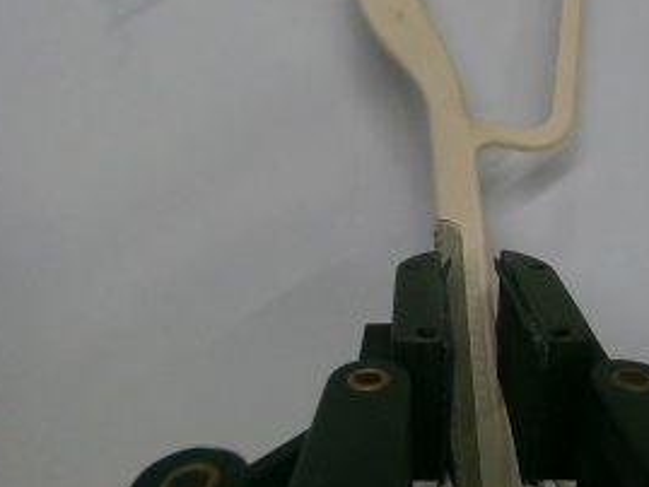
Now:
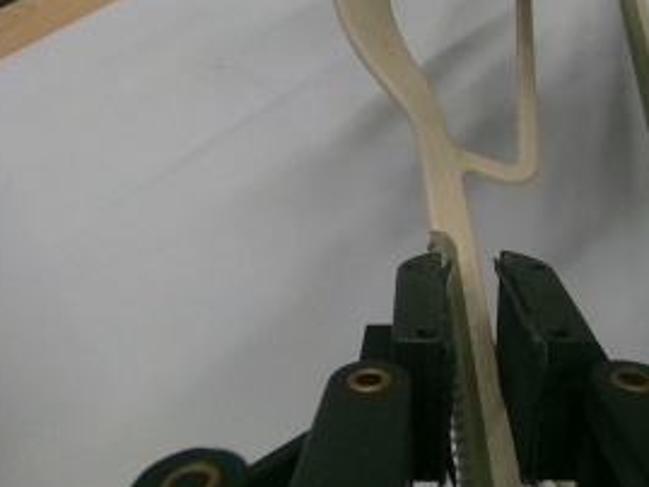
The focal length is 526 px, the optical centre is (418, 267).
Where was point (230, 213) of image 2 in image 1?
[271, 89]
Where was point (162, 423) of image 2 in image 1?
[177, 385]
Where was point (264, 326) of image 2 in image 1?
[324, 255]
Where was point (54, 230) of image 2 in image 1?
[14, 94]
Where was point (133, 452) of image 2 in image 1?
[134, 424]
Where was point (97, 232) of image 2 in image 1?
[78, 102]
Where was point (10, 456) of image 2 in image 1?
out of view
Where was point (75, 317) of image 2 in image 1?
[47, 220]
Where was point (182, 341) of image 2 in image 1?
[204, 267]
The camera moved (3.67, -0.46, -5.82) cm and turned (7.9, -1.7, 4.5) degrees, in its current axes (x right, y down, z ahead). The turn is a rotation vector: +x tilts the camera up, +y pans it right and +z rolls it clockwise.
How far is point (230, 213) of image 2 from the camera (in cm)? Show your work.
Same point in image 1: (271, 89)
Lens distortion: small
Without the rotation = (271, 89) rotated by (-7.9, 1.7, -4.5) degrees = (282, 178)
Parallax in x = 282 - 230 = 52 px
Pixels from centre = 282 - 418 = -136 px
Depth = (focal length * move right - pixels from centre * move ahead) / parallax = (526 * 3.67 - (-136) * (-5.82)) / 52 = (1930.42 - 791.52) / 52 = 1138.9 / 52 = 21.9 cm
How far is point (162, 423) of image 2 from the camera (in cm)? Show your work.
Same point in image 1: (177, 385)
Lens distortion: small
Without the rotation = (177, 385) rotated by (-7.9, 1.7, -4.5) degrees = (199, 481)
Parallax in y = 481 - 423 = 58 px
Pixels from centre = 481 - 267 = 214 px
Depth = (focal length * move down - pixels from centre * move ahead) / parallax = (526 * (-0.46) - 214 * (-5.82)) / 58 = (-241.96 - (-1245.48)) / 58 = 1003.52 / 58 = 17.3 cm
